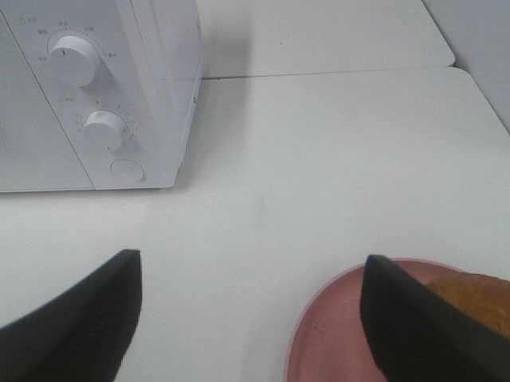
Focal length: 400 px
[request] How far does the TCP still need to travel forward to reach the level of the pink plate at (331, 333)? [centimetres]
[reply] 15.4
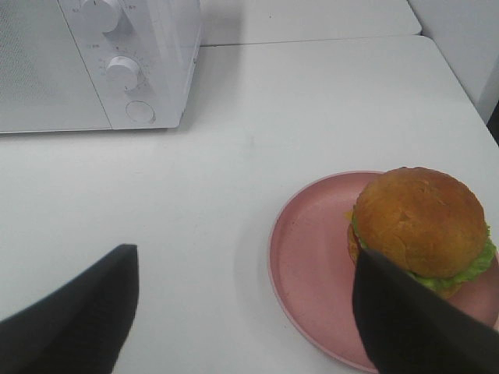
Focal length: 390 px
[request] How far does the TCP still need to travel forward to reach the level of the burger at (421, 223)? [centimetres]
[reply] 15.9
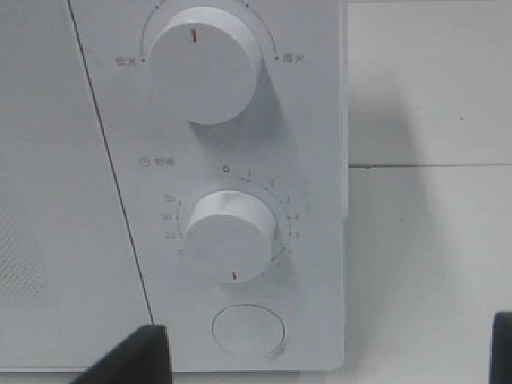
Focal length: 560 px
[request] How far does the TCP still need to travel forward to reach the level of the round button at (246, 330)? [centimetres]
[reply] 13.7
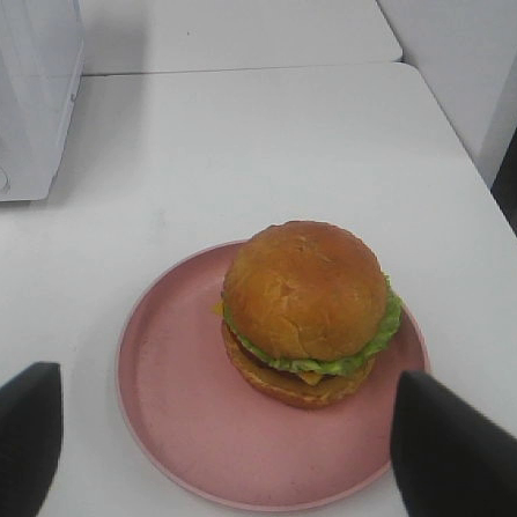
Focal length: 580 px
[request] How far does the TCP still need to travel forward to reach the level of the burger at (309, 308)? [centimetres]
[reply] 18.0
